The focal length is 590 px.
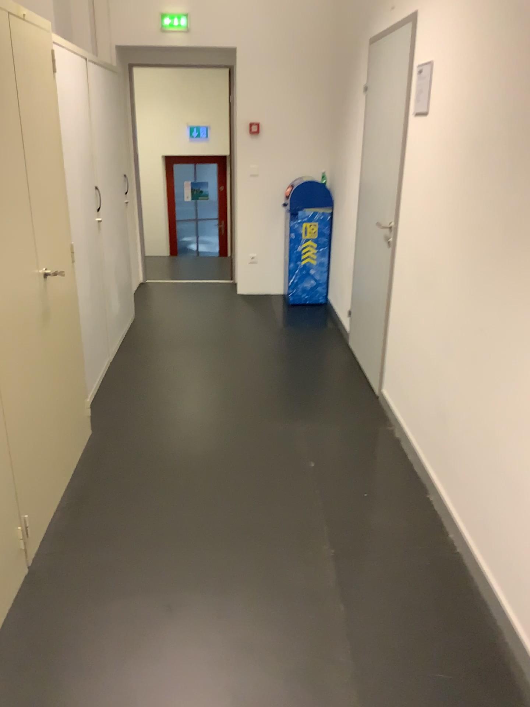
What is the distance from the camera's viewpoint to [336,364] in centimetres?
400

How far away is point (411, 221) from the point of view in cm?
293

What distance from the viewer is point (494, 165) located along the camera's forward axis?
197 centimetres

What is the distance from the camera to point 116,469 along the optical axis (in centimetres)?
275

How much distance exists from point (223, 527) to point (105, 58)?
10.8 feet

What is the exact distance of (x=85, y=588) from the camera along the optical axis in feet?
6.67

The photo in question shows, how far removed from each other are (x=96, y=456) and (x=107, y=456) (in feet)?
0.17

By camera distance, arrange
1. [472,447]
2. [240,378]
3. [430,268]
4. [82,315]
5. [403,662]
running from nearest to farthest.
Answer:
[403,662] → [472,447] → [430,268] → [82,315] → [240,378]

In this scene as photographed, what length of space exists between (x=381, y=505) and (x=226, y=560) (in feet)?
2.39

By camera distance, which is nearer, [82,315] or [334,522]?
[334,522]

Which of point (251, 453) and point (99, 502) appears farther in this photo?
point (251, 453)

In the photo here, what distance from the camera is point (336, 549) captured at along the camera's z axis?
2254 millimetres

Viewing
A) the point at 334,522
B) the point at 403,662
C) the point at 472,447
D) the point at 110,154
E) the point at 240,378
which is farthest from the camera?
the point at 110,154

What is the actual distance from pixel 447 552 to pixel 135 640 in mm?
1175

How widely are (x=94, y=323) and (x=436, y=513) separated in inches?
78.5

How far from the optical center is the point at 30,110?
7.07ft

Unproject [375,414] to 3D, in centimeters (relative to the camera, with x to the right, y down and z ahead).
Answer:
(62, 38, 331)

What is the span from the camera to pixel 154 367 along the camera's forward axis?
3922 millimetres

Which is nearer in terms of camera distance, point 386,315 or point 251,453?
point 251,453

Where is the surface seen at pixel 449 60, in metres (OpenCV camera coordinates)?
(0.75, -1.15, 2.38)

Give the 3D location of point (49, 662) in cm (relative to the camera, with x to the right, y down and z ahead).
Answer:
(-64, 94, 175)

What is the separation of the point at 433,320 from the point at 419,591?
1124 mm

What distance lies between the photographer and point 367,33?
13.2 feet
